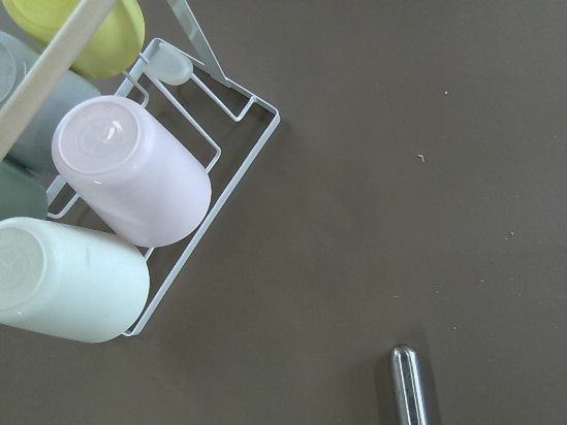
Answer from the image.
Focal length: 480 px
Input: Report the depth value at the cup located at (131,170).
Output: 10.2 in.
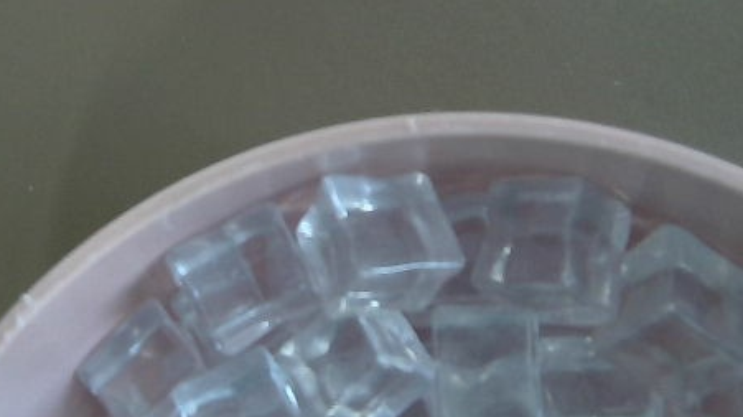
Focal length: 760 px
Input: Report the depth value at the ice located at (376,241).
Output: 5.8 in.
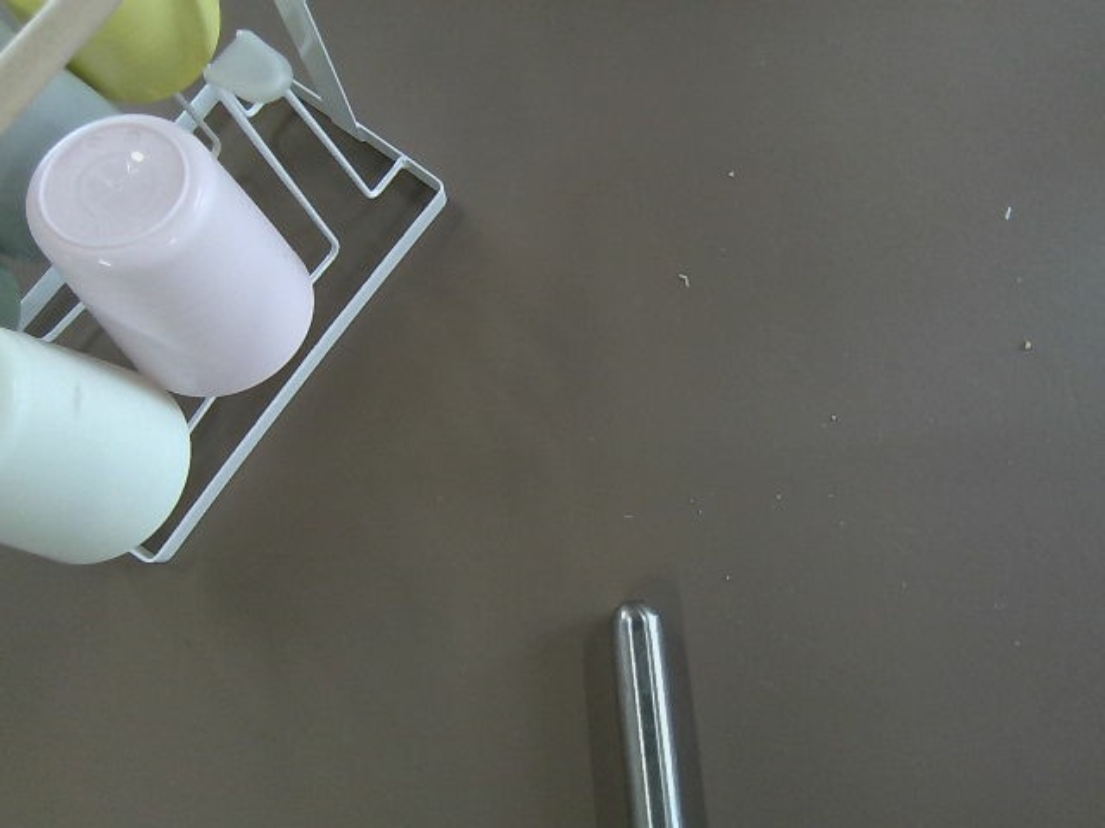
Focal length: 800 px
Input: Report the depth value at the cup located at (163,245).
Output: 9.5 in.
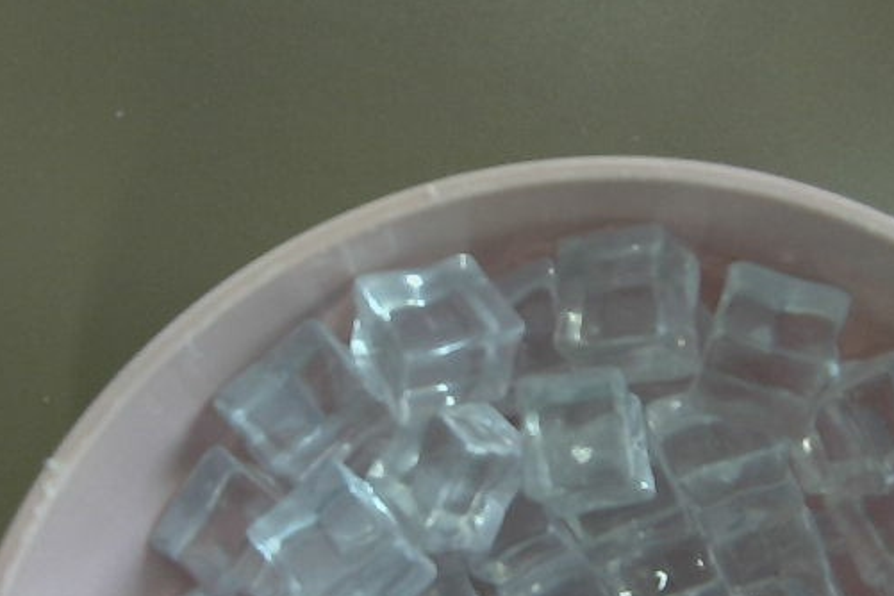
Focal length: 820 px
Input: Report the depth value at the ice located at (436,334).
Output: 5.9 in.
